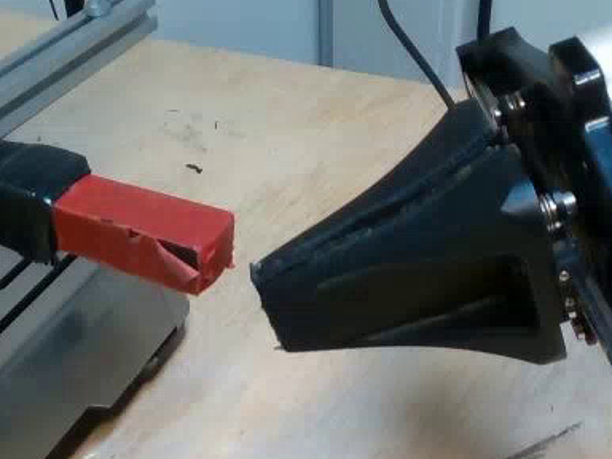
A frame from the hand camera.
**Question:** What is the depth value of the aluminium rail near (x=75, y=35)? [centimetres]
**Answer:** 68.2 centimetres

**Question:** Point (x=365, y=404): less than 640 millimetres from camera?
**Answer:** yes

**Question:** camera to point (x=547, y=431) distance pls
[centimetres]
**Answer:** 39.7 centimetres

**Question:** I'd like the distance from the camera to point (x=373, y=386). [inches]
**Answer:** 16.5 inches

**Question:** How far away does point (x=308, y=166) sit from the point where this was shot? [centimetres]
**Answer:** 57.9 centimetres

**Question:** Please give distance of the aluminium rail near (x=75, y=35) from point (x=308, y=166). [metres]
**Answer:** 0.216 metres

